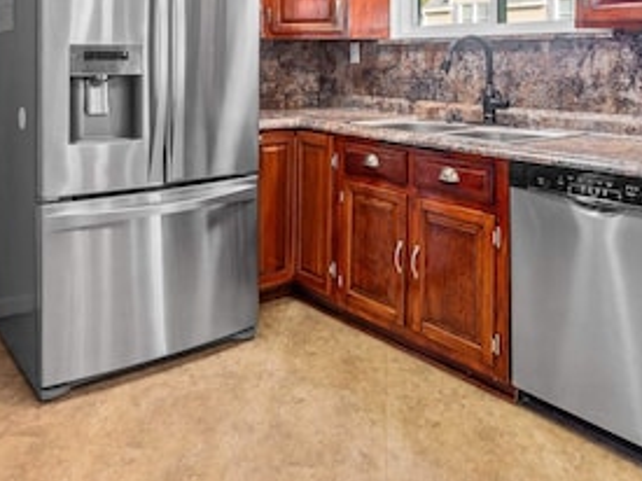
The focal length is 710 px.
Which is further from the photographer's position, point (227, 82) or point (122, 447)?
point (227, 82)

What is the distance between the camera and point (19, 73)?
2525mm

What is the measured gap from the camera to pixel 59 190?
244cm

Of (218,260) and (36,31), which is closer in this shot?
(36,31)

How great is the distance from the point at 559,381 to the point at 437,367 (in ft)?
1.89

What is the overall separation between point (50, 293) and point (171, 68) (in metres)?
0.93

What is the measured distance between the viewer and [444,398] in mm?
2670

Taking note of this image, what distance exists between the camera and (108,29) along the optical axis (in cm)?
244

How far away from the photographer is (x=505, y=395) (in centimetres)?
266

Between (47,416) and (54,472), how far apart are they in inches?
14.1

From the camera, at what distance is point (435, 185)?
275 cm

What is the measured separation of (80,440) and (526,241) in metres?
1.59

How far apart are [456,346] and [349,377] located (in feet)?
1.39

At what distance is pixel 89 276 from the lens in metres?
2.55

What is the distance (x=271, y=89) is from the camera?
401cm

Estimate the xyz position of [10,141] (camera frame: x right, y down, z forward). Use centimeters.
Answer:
(-121, -39, 266)

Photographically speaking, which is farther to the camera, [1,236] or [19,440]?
[1,236]

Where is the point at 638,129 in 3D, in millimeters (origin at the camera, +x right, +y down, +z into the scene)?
(1197, -432, 2751)

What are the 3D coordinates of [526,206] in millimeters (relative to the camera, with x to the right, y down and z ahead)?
(675, -122, 2410)

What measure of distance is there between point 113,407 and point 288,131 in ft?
5.06

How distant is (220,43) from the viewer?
2.76 m
